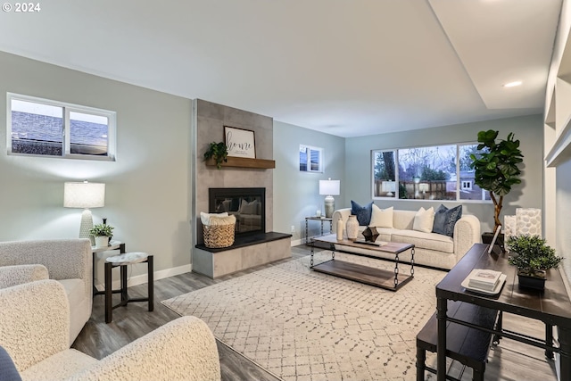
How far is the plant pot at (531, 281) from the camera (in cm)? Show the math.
Opposite edges: (518, 280), (545, 284)
Actual size ~ 14.3 cm
Size in the image = sqrt((545 - 518)**2 + (284 - 280)**2) = 27 px
Focal length ~ 280 px
Distance = focal length * actual size / size in the image = 280 * 14.3 / 27 = 148.3 cm
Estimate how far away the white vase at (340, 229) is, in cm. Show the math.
Opposite edges: (341, 218), (339, 240)
Actual size ~ 31.7 cm
Size in the image = sqrt((341 - 339)**2 + (240 - 218)**2) = 22 px
Distance = focal length * actual size / size in the image = 280 * 31.7 / 22 = 403.5 cm
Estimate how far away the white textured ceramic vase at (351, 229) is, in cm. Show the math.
Opposite edges: (352, 214), (352, 240)
Actual size ~ 37.8 cm
Size in the image = 240 - 214 = 26 px
Distance = focal length * actual size / size in the image = 280 * 37.8 / 26 = 407.1 cm
